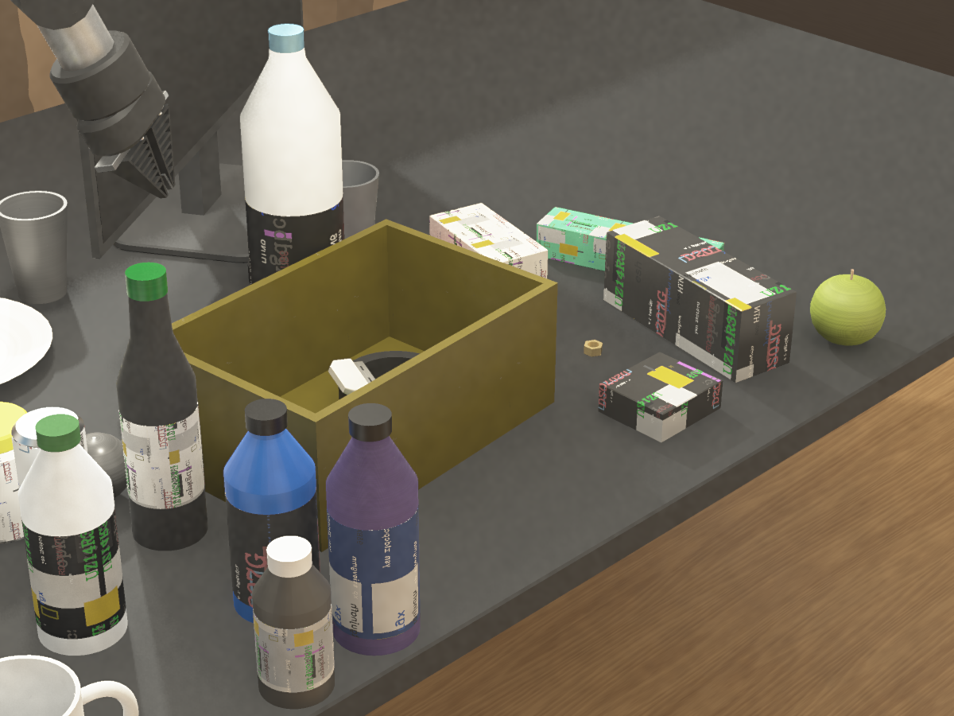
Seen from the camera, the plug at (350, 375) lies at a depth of 1.60 m.
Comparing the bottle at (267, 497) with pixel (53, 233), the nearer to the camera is the bottle at (267, 497).
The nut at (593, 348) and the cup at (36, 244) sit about 0.54 m from each other.
